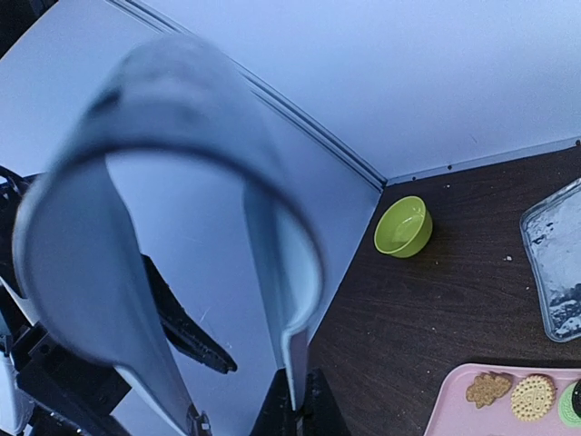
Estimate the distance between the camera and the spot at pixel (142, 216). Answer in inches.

21.3 inches

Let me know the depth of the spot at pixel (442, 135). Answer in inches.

19.9 inches

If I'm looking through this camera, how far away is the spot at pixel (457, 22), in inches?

11.9 inches

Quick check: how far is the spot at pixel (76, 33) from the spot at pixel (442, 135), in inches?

31.5 inches

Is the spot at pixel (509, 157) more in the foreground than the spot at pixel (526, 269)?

no

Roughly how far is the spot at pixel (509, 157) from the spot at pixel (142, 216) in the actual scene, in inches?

26.2 inches

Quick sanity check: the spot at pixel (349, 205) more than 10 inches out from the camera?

yes

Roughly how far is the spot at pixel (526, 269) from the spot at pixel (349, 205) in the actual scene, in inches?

18.1 inches

